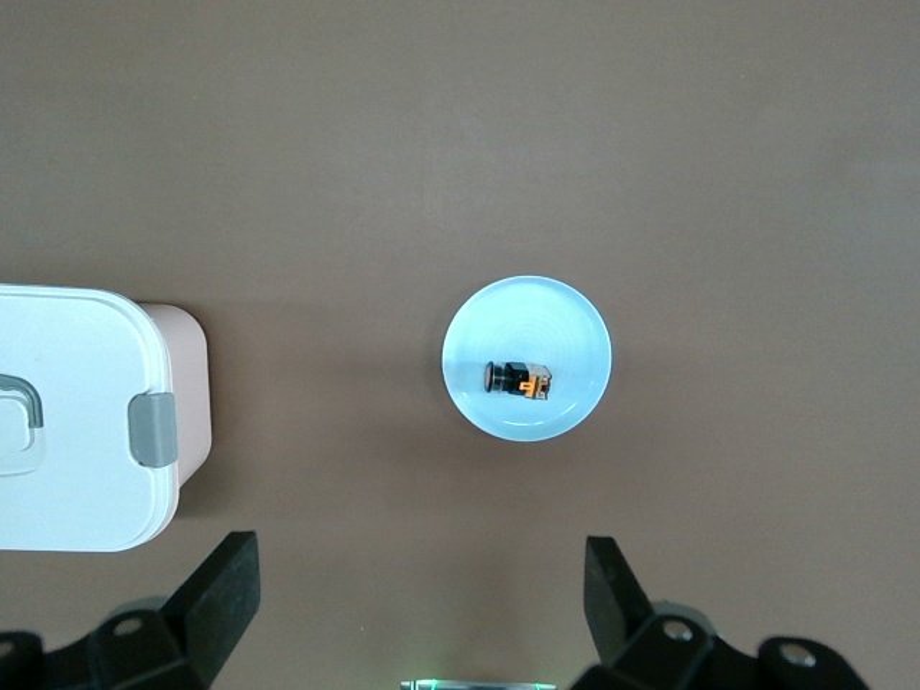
- 80 mm of clearance, enough for the blue plate at x=532, y=319? True or false?
- False
